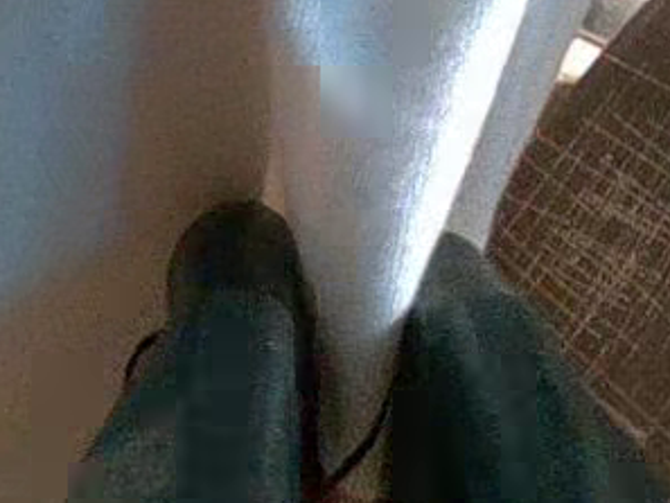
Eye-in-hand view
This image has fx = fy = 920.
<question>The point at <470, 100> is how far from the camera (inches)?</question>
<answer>2.8 in</answer>
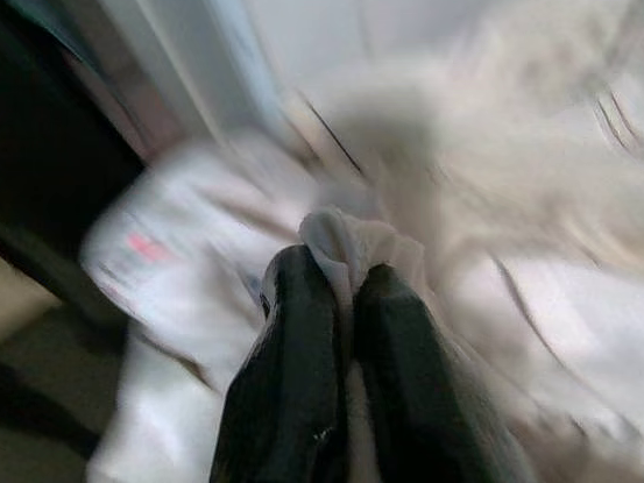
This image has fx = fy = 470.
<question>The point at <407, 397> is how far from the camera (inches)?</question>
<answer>2.4 in</answer>
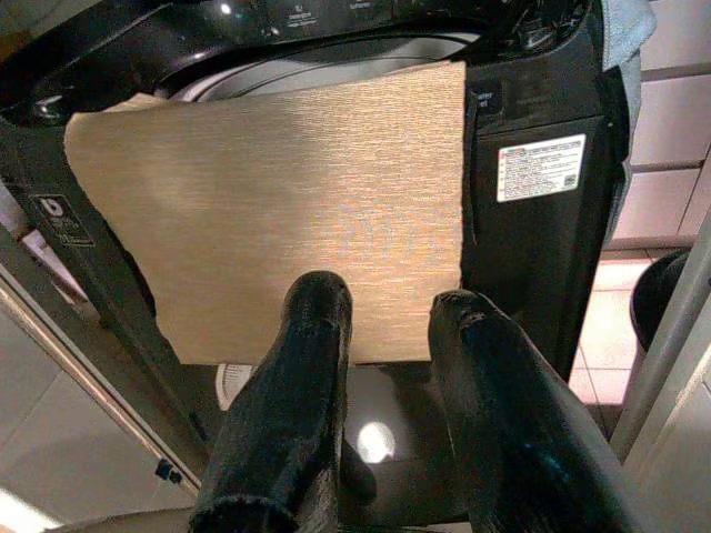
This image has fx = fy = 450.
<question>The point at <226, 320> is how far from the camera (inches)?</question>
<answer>17.8 in</answer>
